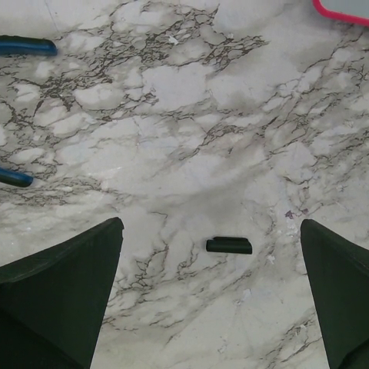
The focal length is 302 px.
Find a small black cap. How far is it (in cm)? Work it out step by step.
Pixel: (229, 245)
Endpoints: (206, 243), (251, 246)
Apparent size = √((251 − 206)² + (246 − 243)²) = 45 px
Actual size ≈ 4.2 cm
Depth = focal length × actual size / apparent size = 302 × 4.2 / 45 = 28.2 cm
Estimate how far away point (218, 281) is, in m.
0.279
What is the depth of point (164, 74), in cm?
27.1
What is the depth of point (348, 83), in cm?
31.4
